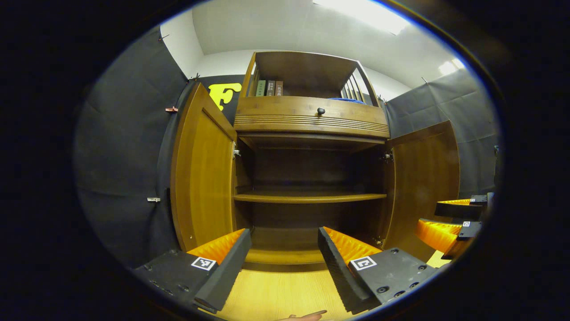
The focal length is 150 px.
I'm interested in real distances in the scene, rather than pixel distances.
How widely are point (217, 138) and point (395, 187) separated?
0.557 meters

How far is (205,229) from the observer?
20.4cm

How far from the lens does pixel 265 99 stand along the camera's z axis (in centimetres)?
45.6

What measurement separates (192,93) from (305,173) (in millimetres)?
698

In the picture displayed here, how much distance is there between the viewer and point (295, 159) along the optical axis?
2.581ft

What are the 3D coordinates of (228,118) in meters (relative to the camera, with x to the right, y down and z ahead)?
(-0.380, -0.348, 0.887)

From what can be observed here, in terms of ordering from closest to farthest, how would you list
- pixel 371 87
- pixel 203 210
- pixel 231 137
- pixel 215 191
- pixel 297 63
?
pixel 203 210
pixel 215 191
pixel 231 137
pixel 371 87
pixel 297 63

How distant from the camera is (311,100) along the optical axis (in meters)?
0.453

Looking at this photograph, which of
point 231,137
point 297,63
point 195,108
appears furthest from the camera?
point 297,63

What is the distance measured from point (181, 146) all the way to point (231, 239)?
0.138m

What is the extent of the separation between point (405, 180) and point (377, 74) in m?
2.432

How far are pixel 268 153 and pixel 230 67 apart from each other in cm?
117.5

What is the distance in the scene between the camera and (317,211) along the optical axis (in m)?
0.764

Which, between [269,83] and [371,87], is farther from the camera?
[269,83]

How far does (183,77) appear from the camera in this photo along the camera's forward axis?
0.783 m

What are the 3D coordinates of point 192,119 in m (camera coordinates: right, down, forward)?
(-0.129, -0.070, 0.162)

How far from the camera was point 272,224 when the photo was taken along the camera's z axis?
0.751 meters

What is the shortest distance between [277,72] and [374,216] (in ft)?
3.350

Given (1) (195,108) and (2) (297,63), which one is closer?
(1) (195,108)

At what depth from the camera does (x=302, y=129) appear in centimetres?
43.1

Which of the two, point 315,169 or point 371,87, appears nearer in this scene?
point 371,87

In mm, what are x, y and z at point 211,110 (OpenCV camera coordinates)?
(-132, -108, 219)

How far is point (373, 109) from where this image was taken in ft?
1.453
